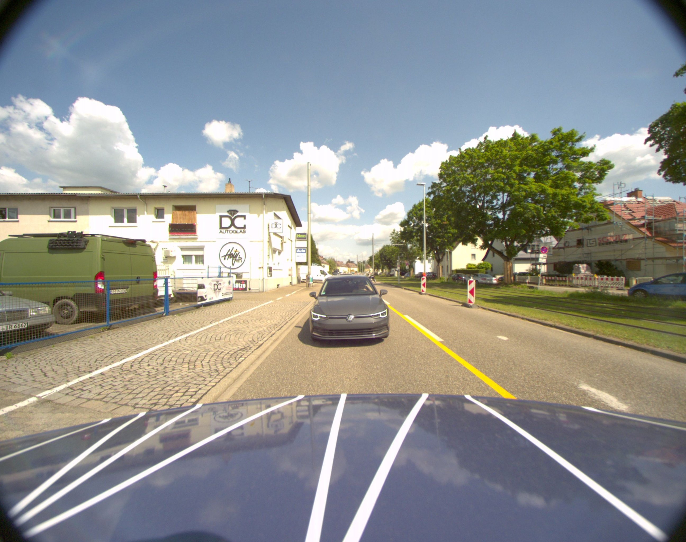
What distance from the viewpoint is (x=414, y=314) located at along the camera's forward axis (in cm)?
909

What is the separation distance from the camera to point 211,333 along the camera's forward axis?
6.45 metres

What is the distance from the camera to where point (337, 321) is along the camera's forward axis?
4.79 meters

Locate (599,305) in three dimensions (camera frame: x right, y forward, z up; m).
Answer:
(12.36, 11.68, -1.53)

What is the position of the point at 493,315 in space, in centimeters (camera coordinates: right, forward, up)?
(566, 913, -160)

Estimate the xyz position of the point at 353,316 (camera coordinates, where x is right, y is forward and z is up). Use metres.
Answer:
(0.19, 4.94, -0.87)

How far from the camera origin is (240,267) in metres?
17.8

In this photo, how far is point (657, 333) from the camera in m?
6.45

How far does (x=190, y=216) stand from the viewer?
1759 cm

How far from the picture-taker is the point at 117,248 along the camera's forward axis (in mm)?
7299

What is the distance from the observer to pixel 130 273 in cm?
764

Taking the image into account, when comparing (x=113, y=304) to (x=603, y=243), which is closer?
(x=113, y=304)

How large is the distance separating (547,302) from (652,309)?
3.41 meters

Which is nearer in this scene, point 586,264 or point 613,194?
point 613,194

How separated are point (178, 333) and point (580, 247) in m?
41.4

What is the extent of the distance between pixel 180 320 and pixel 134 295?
5.10 feet

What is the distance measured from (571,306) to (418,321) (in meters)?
8.92

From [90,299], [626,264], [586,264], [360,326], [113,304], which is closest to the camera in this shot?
[360,326]

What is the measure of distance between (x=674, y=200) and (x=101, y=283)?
164 ft

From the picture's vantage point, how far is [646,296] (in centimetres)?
1101

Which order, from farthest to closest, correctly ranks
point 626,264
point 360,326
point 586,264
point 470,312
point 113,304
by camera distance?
point 586,264
point 626,264
point 470,312
point 113,304
point 360,326

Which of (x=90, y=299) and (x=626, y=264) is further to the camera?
(x=626, y=264)

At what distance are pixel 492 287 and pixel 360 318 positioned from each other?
22.3 meters
